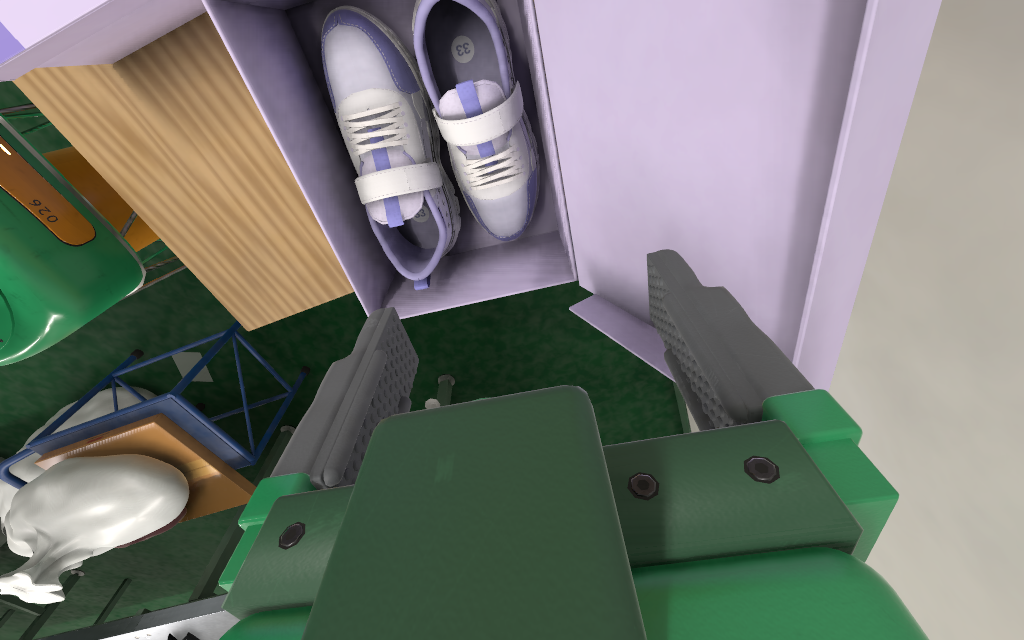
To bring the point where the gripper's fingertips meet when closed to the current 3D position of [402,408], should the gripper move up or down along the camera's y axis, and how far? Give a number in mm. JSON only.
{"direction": "down", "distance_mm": 34}

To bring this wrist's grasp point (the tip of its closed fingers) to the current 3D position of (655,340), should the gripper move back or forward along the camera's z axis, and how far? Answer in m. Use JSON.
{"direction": "forward", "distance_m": 0.120}

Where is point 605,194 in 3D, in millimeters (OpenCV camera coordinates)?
(62, -84, 271)

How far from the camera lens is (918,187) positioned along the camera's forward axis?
0.302m

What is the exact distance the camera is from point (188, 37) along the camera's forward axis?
347 millimetres

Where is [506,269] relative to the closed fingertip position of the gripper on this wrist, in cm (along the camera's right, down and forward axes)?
(-1.0, -4.7, 24.6)

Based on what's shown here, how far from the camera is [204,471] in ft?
3.958

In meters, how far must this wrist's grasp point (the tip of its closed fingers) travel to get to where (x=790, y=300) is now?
0.127

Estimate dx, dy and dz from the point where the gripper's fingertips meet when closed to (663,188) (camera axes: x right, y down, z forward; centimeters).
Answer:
(7.9, -6.9, 6.6)

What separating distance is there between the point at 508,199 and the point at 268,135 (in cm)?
24.1

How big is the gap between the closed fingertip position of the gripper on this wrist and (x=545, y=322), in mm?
1373

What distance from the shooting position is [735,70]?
0.163 metres

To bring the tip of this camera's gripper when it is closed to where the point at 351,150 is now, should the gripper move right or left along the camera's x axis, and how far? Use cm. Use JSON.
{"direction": "left", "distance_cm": 13.7}

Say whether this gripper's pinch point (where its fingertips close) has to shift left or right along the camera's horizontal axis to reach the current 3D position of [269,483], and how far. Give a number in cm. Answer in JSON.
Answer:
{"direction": "left", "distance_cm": 6.0}

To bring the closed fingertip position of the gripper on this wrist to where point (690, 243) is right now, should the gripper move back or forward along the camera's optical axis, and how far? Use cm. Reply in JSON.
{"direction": "forward", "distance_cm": 6.6}

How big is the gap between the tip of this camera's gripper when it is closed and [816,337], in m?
0.117

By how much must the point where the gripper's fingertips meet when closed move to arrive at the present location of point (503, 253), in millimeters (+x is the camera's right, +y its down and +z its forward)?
(-14, -68, 278)

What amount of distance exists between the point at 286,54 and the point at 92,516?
135.5cm

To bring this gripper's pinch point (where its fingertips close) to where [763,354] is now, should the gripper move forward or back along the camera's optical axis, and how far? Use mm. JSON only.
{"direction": "back", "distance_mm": 65}

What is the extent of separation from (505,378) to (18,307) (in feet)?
4.477
